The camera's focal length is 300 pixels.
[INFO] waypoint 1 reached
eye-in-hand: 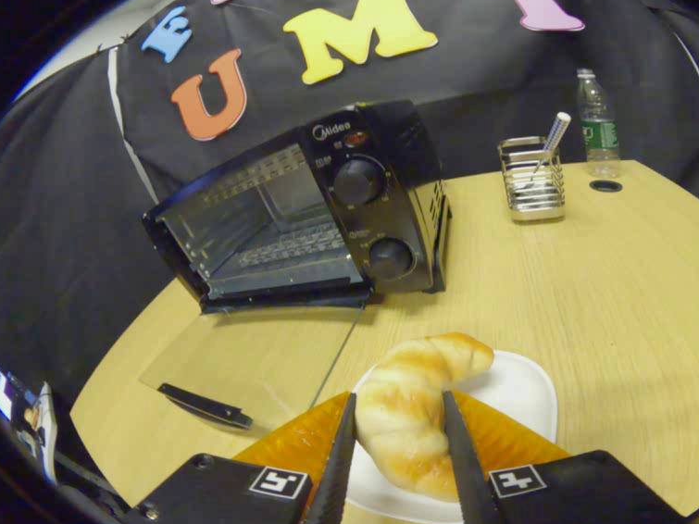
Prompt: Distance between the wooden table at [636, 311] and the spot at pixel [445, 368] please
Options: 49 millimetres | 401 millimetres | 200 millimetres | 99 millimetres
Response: 200 millimetres

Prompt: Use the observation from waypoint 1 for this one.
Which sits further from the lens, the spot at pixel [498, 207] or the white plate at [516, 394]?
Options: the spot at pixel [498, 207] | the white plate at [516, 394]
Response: the spot at pixel [498, 207]

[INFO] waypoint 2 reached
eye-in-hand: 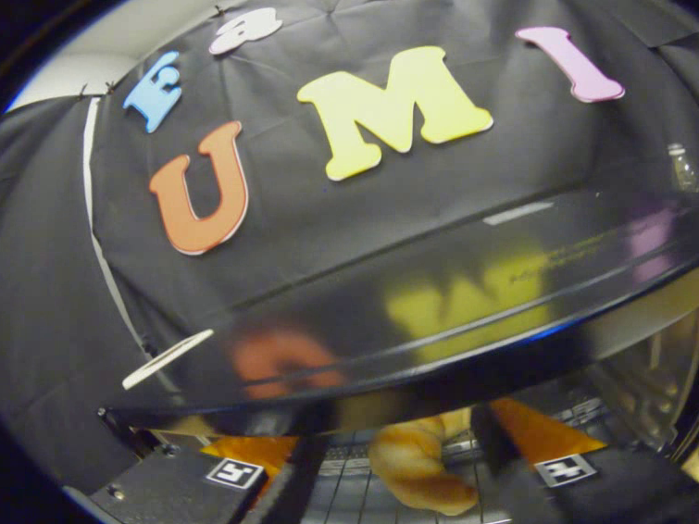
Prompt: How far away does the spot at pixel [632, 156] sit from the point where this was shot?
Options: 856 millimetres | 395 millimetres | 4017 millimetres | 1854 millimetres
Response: 395 millimetres

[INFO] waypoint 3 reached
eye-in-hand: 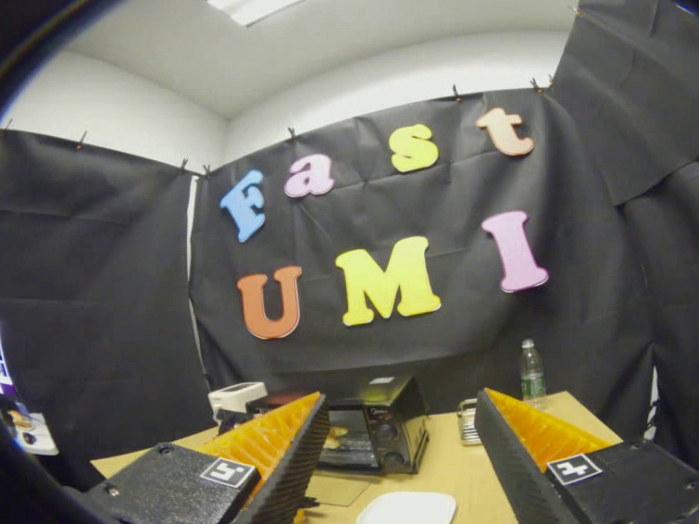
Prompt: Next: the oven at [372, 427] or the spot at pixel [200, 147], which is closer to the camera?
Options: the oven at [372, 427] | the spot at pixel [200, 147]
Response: the oven at [372, 427]

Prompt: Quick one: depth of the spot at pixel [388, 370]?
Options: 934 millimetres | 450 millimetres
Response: 934 millimetres

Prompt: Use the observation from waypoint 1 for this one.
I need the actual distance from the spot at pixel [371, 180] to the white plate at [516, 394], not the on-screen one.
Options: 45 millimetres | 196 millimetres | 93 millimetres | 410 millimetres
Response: 196 millimetres

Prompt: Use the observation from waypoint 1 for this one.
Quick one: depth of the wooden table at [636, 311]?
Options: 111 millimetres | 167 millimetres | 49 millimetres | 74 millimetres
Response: 167 millimetres

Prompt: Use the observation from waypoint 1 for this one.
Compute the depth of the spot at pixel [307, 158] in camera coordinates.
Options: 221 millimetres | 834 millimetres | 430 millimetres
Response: 221 millimetres

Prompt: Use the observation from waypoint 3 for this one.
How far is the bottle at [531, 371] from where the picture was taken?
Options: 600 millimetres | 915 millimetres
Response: 600 millimetres

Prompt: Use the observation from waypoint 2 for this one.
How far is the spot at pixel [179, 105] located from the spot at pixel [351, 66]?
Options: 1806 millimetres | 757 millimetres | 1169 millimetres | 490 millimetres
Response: 490 millimetres

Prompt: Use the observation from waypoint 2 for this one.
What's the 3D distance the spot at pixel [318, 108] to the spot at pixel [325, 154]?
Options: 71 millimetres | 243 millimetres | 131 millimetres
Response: 131 millimetres

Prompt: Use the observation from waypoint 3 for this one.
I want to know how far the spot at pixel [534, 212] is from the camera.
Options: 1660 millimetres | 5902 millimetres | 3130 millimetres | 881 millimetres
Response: 881 millimetres

